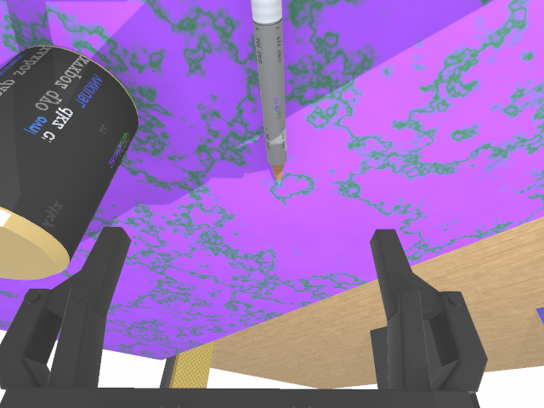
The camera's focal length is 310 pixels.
Left or right: where is the can @ x=56, y=155 relative to the jaws?
Left
Distance, please: fingertips to the marker @ x=271, y=79.
3.5 inches
How far is pixel x=520, y=98 displaced sideways from the gripper fingers?
Right: 6.1 inches
gripper has to go right for pixel x=0, y=169? Answer yes or no.
No
Advance the TCP 0.76 inches along its approach direction: would it remain short of the can @ x=56, y=155? Answer yes or no.
Yes
Report the distance pixel x=468, y=145 lies ahead of the fingertips along the gripper's heading.
3.7 inches
What is the depth gap between the gripper fingertips and pixel x=520, y=98, along the approach direction only?
3.7 inches
